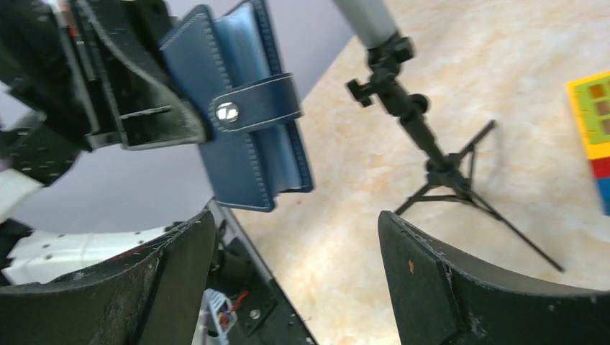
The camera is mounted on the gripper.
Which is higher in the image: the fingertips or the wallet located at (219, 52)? The wallet located at (219, 52)
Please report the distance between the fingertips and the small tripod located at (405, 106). 147 mm
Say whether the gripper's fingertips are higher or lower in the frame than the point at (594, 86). Lower
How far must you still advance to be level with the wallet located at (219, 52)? 57 mm
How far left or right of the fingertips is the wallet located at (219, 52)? Left: 36 mm
